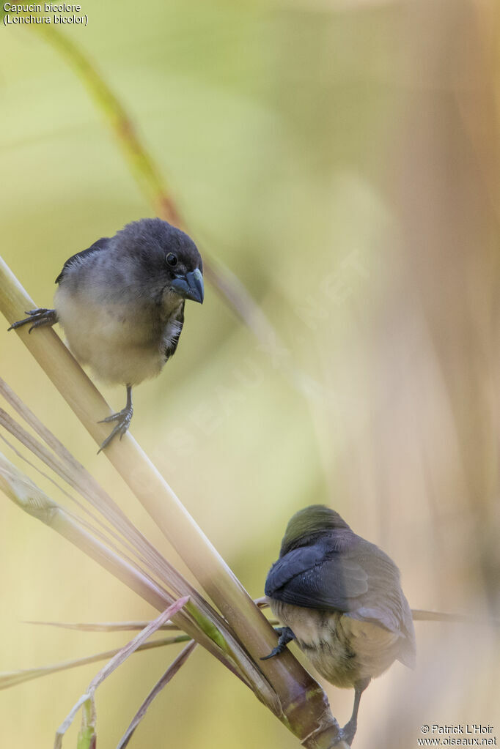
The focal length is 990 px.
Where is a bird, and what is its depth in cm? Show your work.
Pixel: (125, 303)
Edges: (100, 449), (163, 222)
Size in pixels = sqrt((163 - 100)**2 + (449 - 222)**2) = 236 px
Actual size ~ 6.2 cm
Depth = focal length * actual size / size in pixels = 990 * 6.2 / 236 = 26.0 cm
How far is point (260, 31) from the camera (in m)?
0.276
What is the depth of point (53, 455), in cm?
21.9
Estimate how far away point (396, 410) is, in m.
0.269
